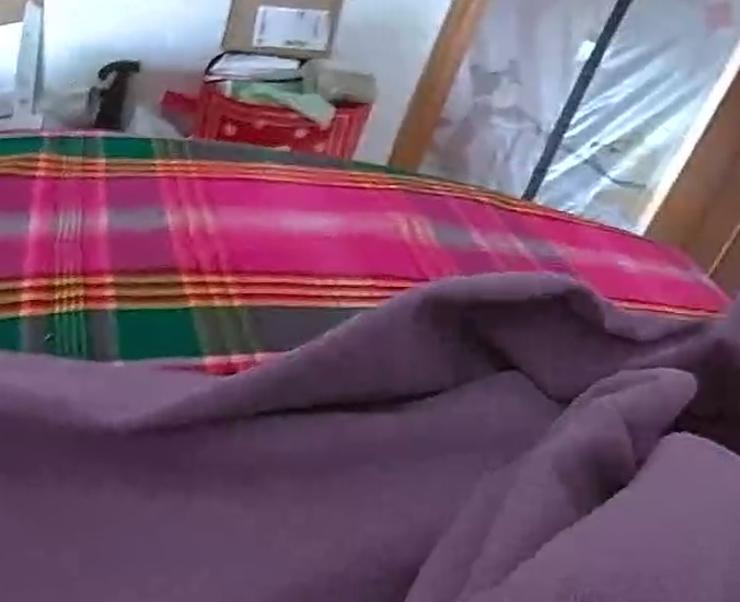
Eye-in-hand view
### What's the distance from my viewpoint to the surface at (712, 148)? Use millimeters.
1664 millimeters

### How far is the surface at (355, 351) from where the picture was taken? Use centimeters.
22.0 centimeters

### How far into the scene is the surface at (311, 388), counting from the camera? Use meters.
0.214 meters

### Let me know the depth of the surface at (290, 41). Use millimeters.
1143 millimeters

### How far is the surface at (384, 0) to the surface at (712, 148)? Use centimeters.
98.6 centimeters

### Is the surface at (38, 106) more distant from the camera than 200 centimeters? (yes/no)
no

